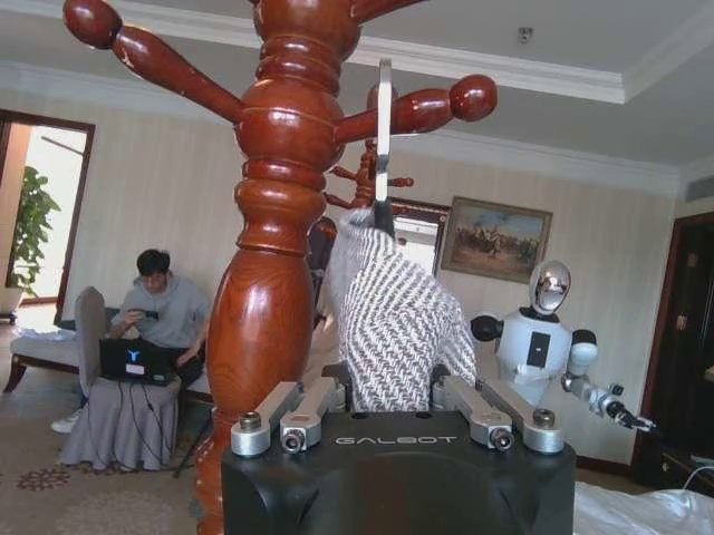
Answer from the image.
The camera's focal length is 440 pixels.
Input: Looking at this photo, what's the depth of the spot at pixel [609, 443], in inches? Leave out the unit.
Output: 139.4
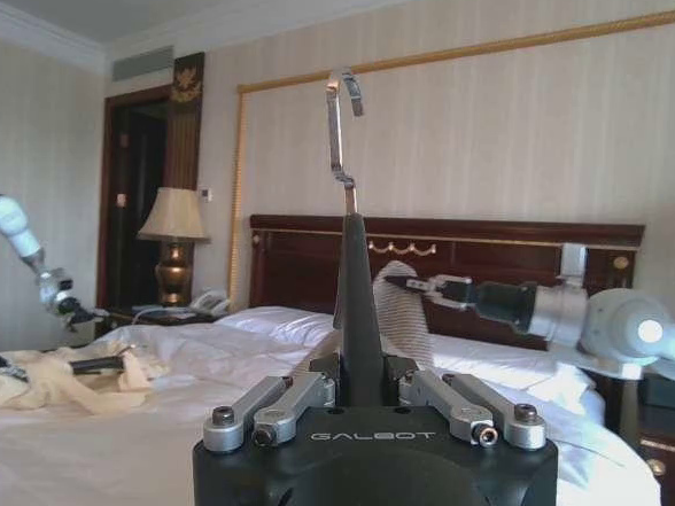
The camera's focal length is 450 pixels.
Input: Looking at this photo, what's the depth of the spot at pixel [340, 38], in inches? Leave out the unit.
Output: 97.9
